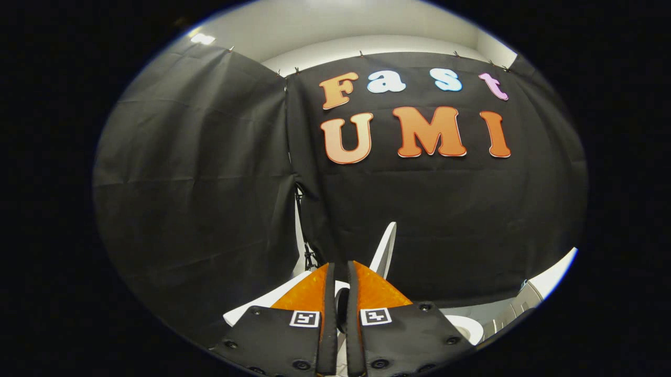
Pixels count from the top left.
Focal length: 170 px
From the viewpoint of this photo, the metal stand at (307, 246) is 127 cm away.
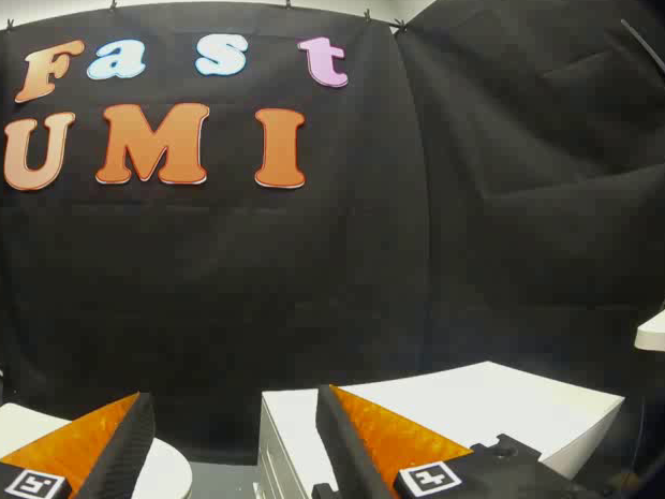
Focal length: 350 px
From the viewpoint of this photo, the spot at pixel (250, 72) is 111 cm away.
